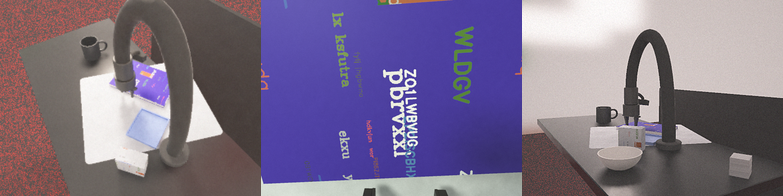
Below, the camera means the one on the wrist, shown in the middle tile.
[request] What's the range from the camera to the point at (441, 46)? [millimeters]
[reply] 92
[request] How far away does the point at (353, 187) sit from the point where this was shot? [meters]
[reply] 0.131
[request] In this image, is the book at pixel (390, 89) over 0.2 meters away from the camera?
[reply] Nope.
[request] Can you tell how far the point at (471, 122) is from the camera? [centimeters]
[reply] 10.3
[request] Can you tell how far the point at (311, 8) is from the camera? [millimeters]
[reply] 88
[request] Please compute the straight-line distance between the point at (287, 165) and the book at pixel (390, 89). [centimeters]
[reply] 8.2
